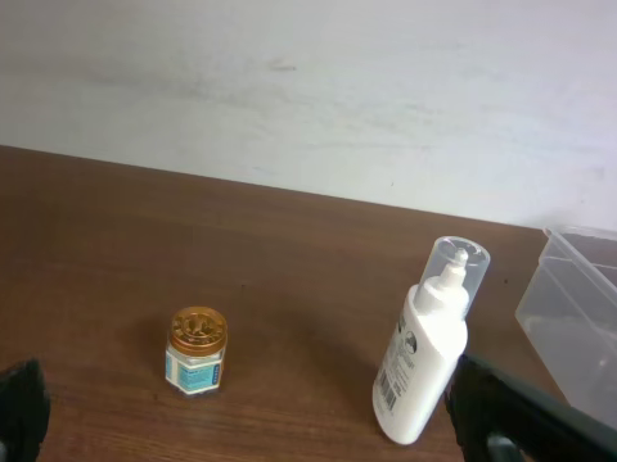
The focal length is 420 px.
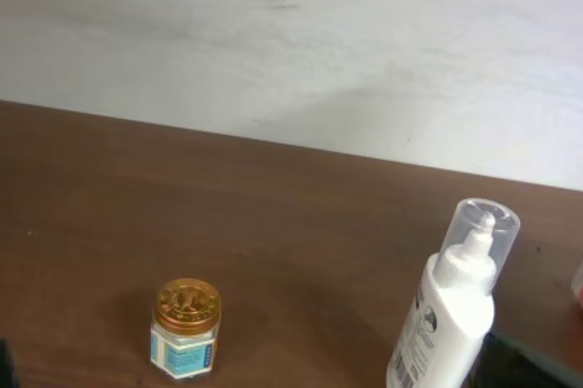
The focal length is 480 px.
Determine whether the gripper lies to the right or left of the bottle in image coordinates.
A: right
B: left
B: left
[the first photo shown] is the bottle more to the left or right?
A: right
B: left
A: right
